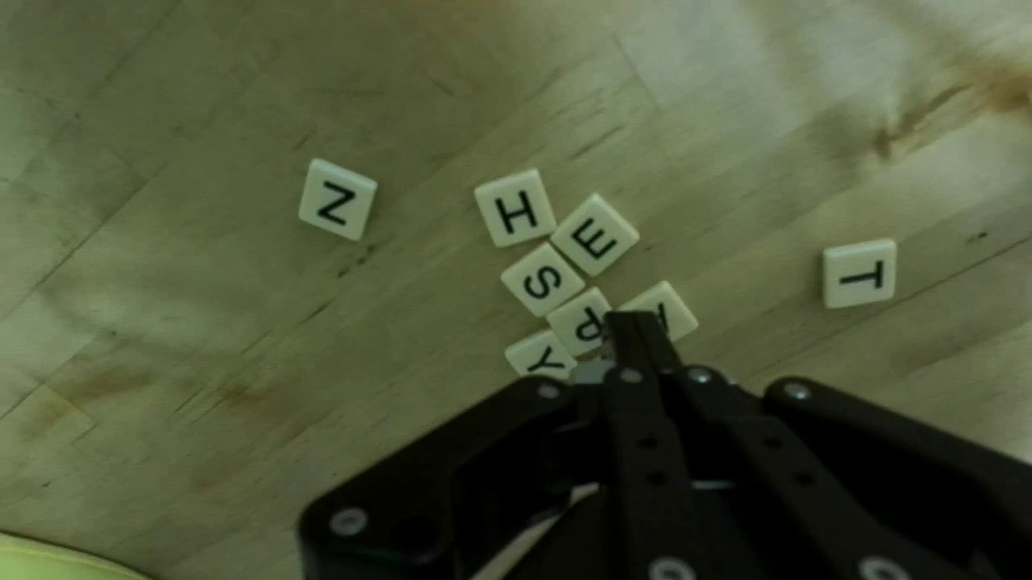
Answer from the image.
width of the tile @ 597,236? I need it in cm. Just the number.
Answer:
2
